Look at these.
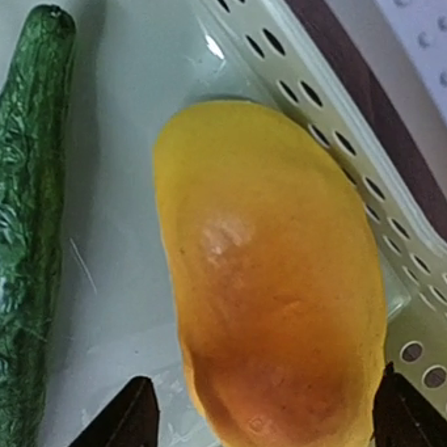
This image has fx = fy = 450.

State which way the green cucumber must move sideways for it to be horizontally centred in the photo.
right
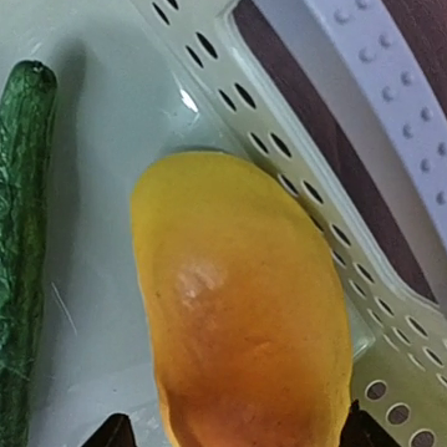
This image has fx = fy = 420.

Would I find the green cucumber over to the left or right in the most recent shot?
left
